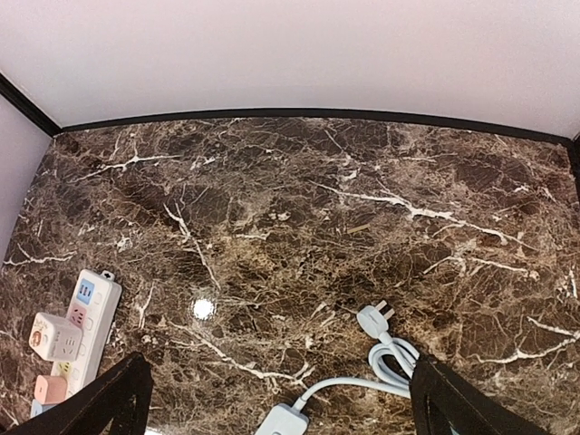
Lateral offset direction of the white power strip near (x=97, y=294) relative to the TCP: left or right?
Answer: left
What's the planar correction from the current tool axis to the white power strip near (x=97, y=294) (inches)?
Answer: left by 10.7 inches, down by 7.2 inches
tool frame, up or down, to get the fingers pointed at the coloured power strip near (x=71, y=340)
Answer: down
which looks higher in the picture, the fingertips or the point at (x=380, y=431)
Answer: the fingertips
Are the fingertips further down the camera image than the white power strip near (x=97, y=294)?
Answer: yes
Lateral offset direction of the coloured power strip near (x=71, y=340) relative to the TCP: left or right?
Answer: left
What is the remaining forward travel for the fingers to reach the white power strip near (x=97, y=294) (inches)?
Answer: 9.6 inches
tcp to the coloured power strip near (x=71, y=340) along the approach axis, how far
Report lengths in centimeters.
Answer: 17.7 centimeters
